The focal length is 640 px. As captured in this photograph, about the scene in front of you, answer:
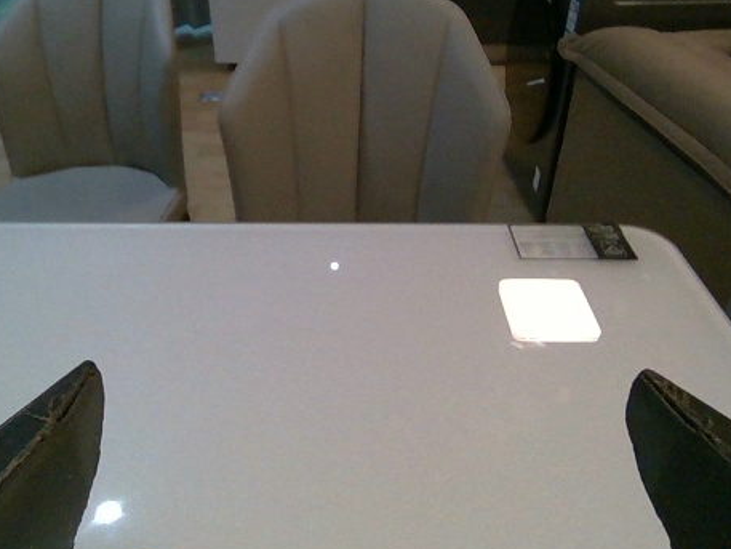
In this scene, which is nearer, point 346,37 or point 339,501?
point 339,501

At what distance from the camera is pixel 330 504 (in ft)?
1.64

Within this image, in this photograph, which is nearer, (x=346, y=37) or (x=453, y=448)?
(x=453, y=448)

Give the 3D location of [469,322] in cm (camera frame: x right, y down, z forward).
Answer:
(10.9, 5.0, 69.2)

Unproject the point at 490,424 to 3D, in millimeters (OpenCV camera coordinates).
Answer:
(108, 132, 576)

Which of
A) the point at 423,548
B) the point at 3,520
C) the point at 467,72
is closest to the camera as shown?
the point at 3,520

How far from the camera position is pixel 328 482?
1.691 feet

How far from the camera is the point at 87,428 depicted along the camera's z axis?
0.09 meters

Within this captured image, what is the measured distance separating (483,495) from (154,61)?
97.7cm

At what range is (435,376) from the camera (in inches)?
24.57

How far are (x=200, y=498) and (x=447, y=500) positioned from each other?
0.628 feet

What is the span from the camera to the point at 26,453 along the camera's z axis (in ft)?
0.25

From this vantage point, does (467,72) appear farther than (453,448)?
Yes

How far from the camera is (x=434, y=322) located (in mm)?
690

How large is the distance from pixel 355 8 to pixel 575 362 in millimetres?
647

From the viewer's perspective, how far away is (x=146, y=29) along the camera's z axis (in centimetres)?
113.0

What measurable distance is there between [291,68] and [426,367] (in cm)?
56.6

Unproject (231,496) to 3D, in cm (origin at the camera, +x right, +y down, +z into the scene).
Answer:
(-10.5, 17.3, 49.6)

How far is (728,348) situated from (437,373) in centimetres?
30.3

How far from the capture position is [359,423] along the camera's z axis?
569mm

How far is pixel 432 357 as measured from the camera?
25.38 inches

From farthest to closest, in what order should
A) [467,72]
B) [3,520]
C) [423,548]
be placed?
[467,72] → [423,548] → [3,520]

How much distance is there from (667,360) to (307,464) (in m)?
0.38
